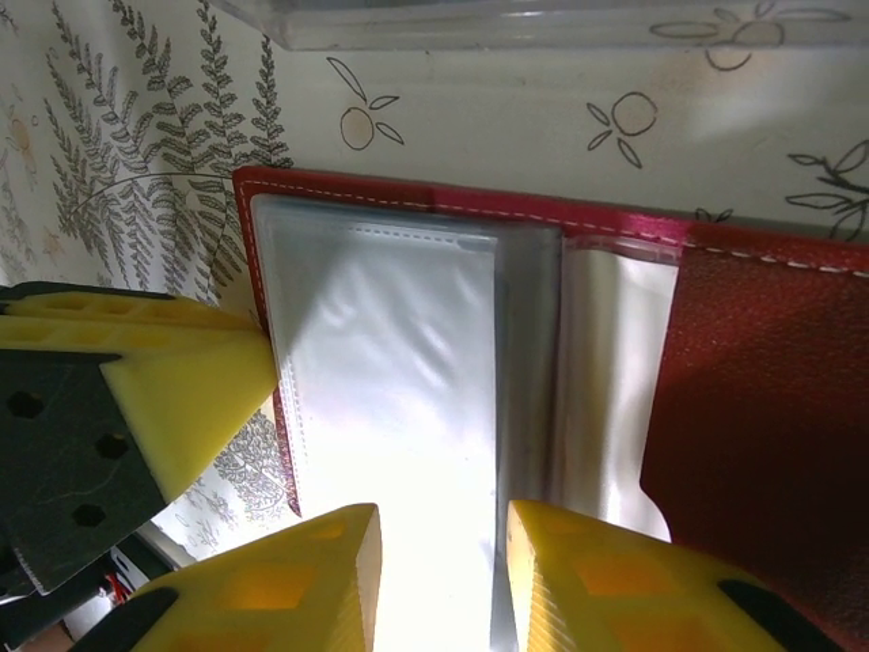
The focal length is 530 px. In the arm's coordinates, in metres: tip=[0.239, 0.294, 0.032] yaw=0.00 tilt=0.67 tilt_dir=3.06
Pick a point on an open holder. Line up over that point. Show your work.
Open holder: pixel (761, 367)
Where the gripper would land: (475, 498)
Error right in the image ≈ 0.040 m
Error up in the image ≈ 0.036 m
Image right, in the arm's axes = (cos(yaw), sin(yaw)) = (cos(0.00), sin(0.00)) = (1.000, 0.000)
Image up, in the arm's axes = (-sin(yaw), cos(yaw)) = (0.000, 1.000)
Move = error right * image right + error up * image up = 0.040 * (1.000, 0.000) + 0.036 * (0.000, 1.000) = (0.040, 0.036) m
New position = tip + move = (0.239, 0.294) + (0.040, 0.036) = (0.279, 0.330) m
Length of the move = sqrt(0.040^2 + 0.036^2) = 0.054 m
Already lined up (within 0.02 m)? 0.054 >= 0.02, so no
